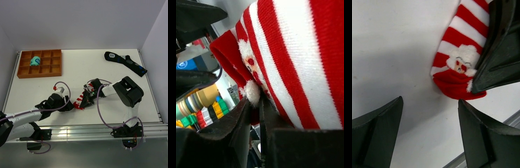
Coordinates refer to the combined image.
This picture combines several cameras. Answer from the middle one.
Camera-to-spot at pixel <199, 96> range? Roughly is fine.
Approximately 2357 mm.
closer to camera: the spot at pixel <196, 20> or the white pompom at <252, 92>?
The white pompom at <252, 92>.
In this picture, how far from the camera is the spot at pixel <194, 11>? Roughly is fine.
Approximately 173 mm.
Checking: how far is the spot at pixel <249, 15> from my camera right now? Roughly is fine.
Approximately 92 mm.
